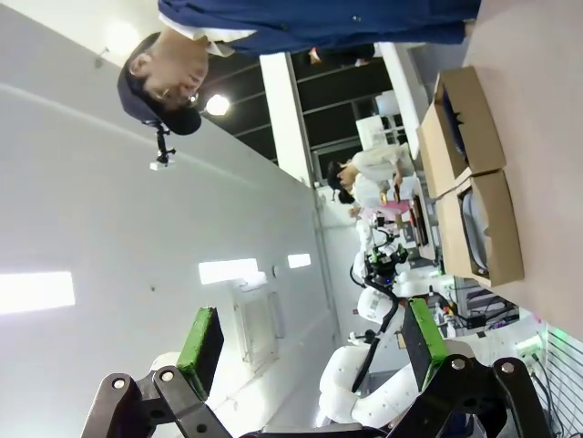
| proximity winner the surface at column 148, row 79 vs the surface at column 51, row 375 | the surface at column 148, row 79 |
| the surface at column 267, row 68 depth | 21.8 ft |
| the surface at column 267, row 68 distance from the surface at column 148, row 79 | 22.2 ft |
